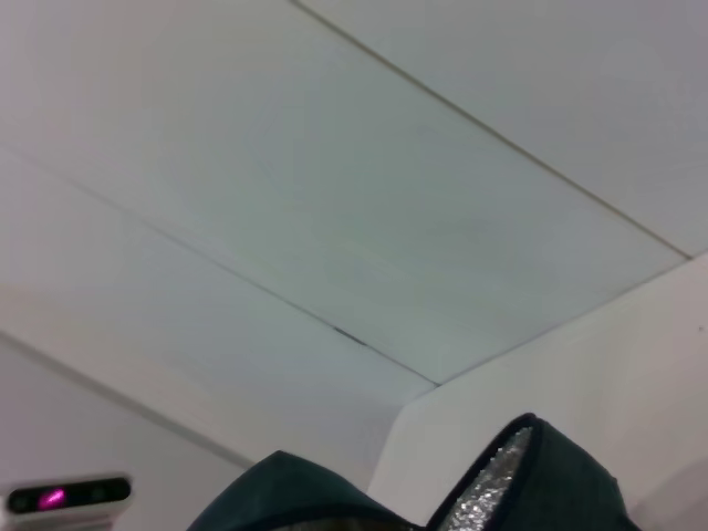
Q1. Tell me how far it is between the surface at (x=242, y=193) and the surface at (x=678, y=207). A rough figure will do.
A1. 36 cm

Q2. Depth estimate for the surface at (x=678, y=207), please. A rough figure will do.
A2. 47 cm

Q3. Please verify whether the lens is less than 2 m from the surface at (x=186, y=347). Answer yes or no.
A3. yes

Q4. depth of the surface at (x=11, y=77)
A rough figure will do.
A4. 60 cm

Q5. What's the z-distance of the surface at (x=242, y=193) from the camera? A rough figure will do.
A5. 62 cm

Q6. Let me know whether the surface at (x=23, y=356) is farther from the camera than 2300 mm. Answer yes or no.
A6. no

